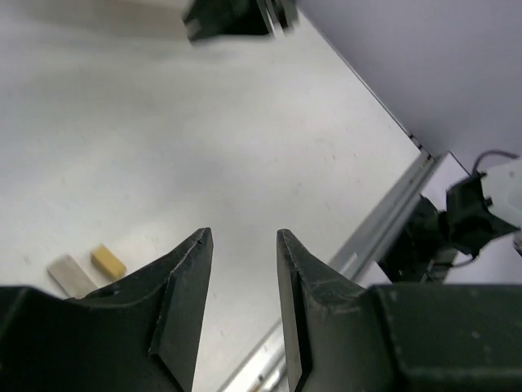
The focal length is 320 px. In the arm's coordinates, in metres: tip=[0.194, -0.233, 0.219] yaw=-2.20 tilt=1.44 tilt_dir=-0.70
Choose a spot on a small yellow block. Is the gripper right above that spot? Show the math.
Small yellow block: pixel (108, 260)
Going straight down, the gripper lands at: (151, 313)
Offset right in the image ~ -0.048 m
Offset up in the image ~ 0.038 m
Image right, in the arm's axes = (cos(yaw), sin(yaw)) = (cos(-2.20), sin(-2.20)) = (-0.589, -0.808)
Image up, in the arm's axes = (-sin(yaw), cos(yaw)) = (0.808, -0.589)
Move = offset right * image right + offset up * image up = -0.048 * (-0.589, -0.808) + 0.038 * (0.808, -0.589) = (0.059, 0.016) m
Goal = tip + move = (0.194, -0.233) + (0.059, 0.016) = (0.253, -0.217) m
Length of the move = sqrt(0.059**2 + 0.016**2) = 0.061 m
Lined up (within 0.02 m)? 0.061 >= 0.02, so no
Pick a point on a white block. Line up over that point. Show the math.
White block: pixel (71, 273)
Going straight down, the gripper lands at: (151, 313)
Offset right in the image ~ -0.076 m
Offset up in the image ~ 0.024 m
Image right, in the arm's axes = (cos(yaw), sin(yaw)) = (cos(-2.20), sin(-2.20)) = (-0.589, -0.808)
Image up, in the arm's axes = (-sin(yaw), cos(yaw)) = (0.808, -0.589)
Move = offset right * image right + offset up * image up = -0.076 * (-0.589, -0.808) + 0.024 * (0.808, -0.589) = (0.064, 0.047) m
Goal = tip + move = (0.194, -0.233) + (0.064, 0.047) = (0.258, -0.186) m
Length of the move = sqrt(0.064**2 + 0.047**2) = 0.079 m
Lined up already (within 0.02 m)? 0.079 >= 0.02, so no
